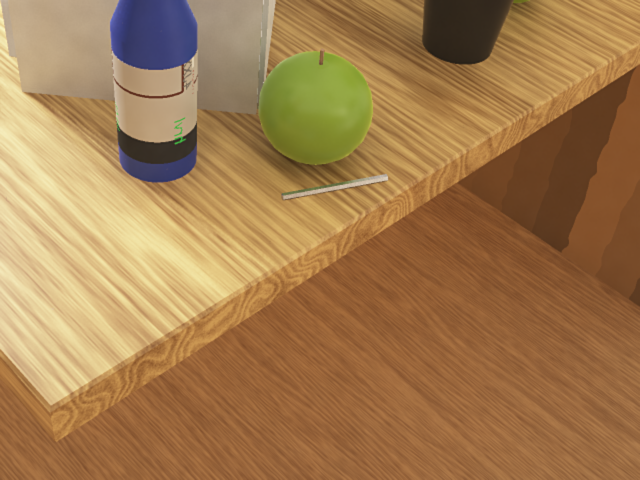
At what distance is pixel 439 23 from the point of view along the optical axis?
2.243 ft

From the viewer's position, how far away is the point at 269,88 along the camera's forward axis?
0.570m

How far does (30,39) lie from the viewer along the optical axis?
598 mm

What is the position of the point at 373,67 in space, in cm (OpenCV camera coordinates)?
(4.0, -12.8, 68.9)

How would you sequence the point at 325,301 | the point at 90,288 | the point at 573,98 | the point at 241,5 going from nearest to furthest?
the point at 90,288 < the point at 241,5 < the point at 573,98 < the point at 325,301

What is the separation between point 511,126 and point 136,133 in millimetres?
269

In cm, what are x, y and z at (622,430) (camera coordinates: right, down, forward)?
(49.0, 30.8, 150.4)

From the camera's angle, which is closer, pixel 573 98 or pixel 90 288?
pixel 90 288

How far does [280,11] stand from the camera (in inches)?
28.82

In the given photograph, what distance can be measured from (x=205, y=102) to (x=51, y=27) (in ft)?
0.358

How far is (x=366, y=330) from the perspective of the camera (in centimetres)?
160.2

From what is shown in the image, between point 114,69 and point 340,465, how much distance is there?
98.9 centimetres

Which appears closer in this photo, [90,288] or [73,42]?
[90,288]

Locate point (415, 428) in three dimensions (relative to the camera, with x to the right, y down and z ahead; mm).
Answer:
(151, 298, 1468)

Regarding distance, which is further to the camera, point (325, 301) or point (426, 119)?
point (325, 301)

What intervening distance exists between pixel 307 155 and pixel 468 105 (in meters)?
0.154

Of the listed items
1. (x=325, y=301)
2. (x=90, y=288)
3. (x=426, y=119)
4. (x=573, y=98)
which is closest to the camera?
(x=90, y=288)

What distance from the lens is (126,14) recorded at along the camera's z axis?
505 millimetres

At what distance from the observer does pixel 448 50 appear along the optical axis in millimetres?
696

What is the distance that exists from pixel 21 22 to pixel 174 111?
13.1 cm

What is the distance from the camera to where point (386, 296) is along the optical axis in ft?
5.455

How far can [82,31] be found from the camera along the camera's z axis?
1.946 ft

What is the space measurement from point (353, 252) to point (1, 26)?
1.109 m
